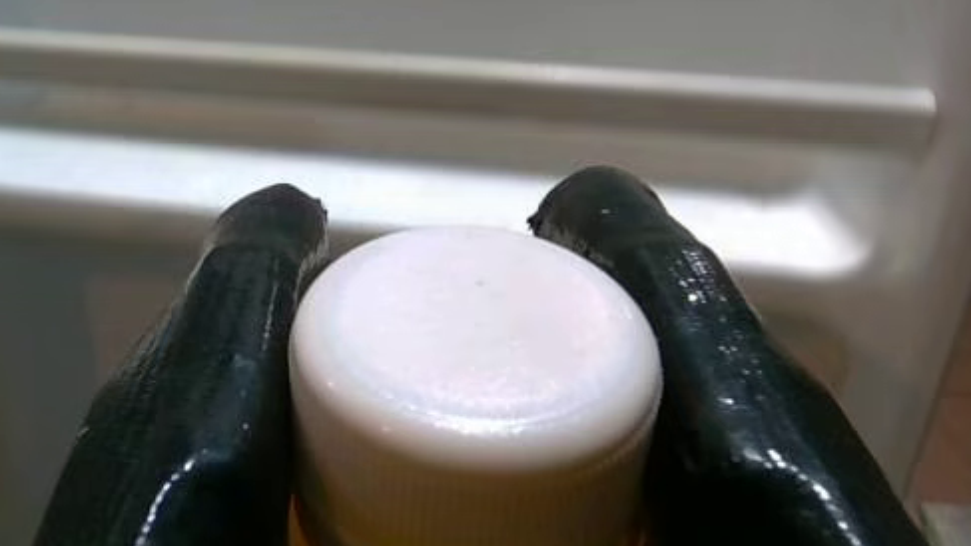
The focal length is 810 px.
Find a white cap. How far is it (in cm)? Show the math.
Position in the image: (479, 375)
Edge pixels: (298, 429), (650, 429)
Span in pixels = 650 - 298 = 352 px
True span ≈ 2.6 cm
Depth = focal length * true span / span in pixels = 810 * 2.6 / 352 = 6.0 cm
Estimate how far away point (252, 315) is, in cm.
6.8
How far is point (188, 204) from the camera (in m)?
0.228
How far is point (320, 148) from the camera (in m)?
0.228
